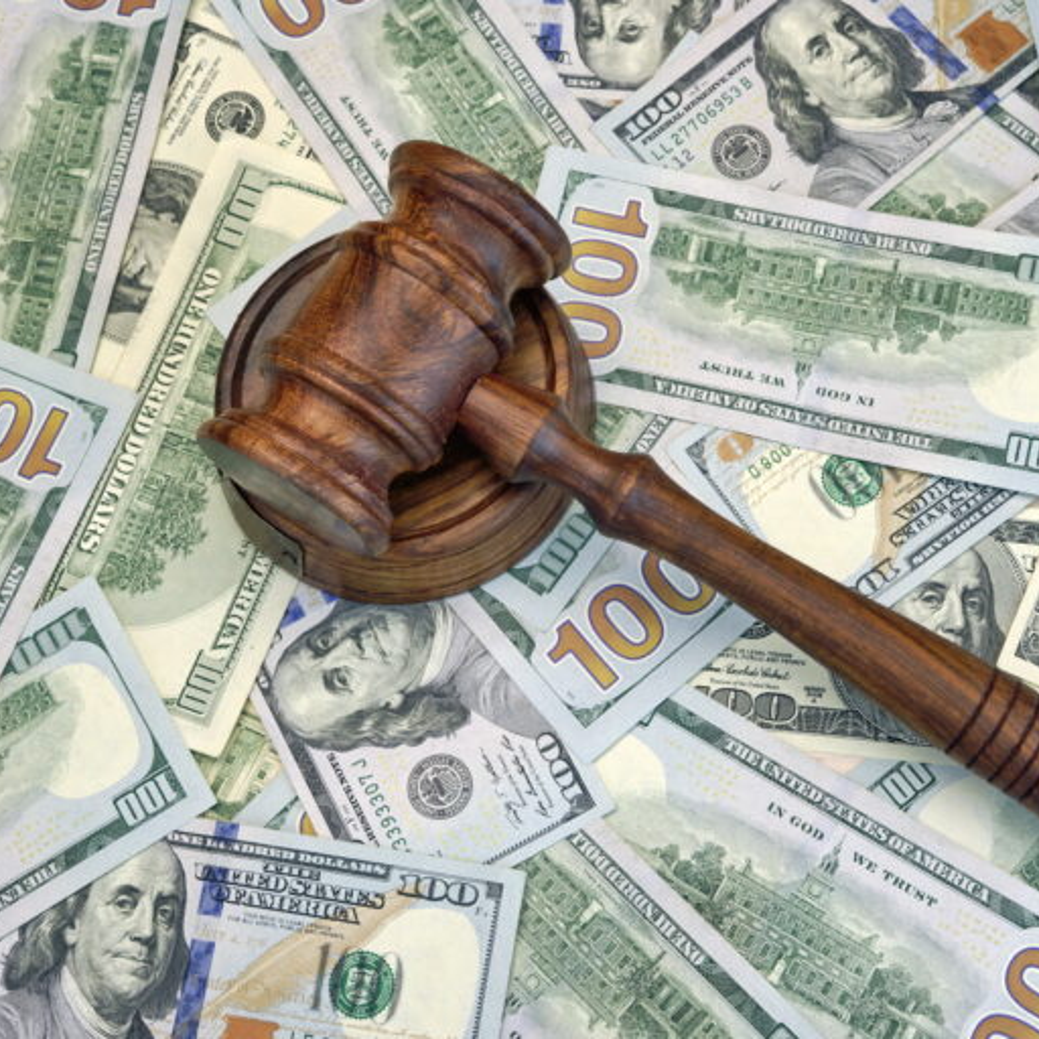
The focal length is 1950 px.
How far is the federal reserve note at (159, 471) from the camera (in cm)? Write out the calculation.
Edge pixels: (321, 166), (162, 700)
Actual size ≈ 14.3 cm
Size in the image = √((321 − 162)² + (700 − 166)²) = 557 px
Depth = focal length × actual size ÷ size in the image = 1950 × 14.3 ÷ 557 = 50.1 cm
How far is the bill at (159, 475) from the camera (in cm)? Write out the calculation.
Edge pixels: (317, 165), (159, 698)
Actual size ≈ 14.2 cm
Size in the image = √((317 − 159)² + (698 − 165)²) = 556 px
Depth = focal length × actual size ÷ size in the image = 1950 × 14.2 ÷ 556 = 49.8 cm
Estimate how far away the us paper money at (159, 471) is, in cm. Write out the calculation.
Edge pixels: (321, 166), (162, 700)
Actual size ≈ 14.3 cm
Size in the image = √((321 − 162)² + (700 − 166)²) = 557 px
Depth = focal length × actual size ÷ size in the image = 1950 × 14.3 ÷ 557 = 50.1 cm
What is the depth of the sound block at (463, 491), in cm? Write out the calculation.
Edge pixels: (213, 404), (593, 404)
Actual size ≈ 9.5 cm
Size in the image = 593 − 213 = 380 px
Depth = focal length × actual size ÷ size in the image = 1950 × 9.5 ÷ 380 = 48.8 cm
